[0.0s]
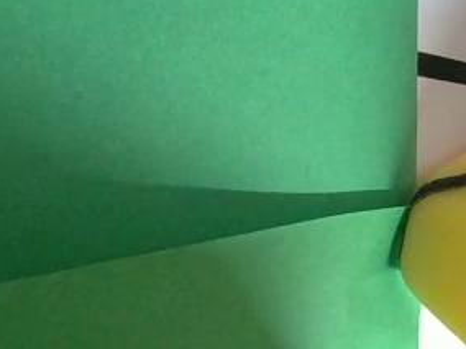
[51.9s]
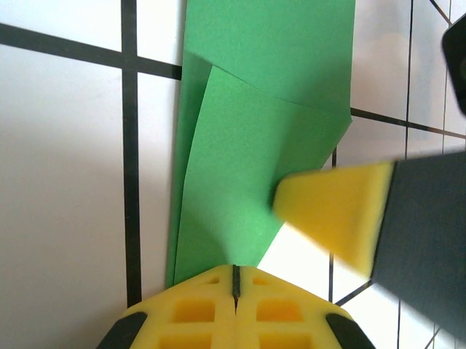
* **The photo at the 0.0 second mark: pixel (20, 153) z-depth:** 6.6 centimetres
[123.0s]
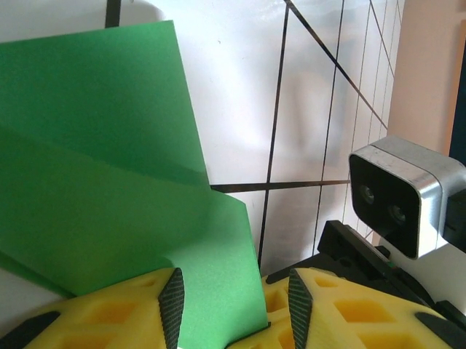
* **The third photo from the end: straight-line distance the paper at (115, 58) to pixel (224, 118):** 1.6 centimetres
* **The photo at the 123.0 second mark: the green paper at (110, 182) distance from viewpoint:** 7.5 centimetres
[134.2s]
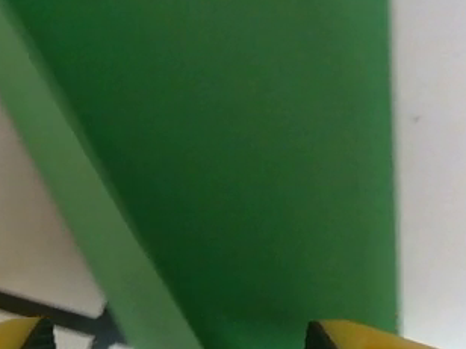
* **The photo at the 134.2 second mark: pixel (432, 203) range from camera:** 12.5 centimetres
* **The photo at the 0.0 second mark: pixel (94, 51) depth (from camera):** 6.9 centimetres
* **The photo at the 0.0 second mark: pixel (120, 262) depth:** 7.3 centimetres
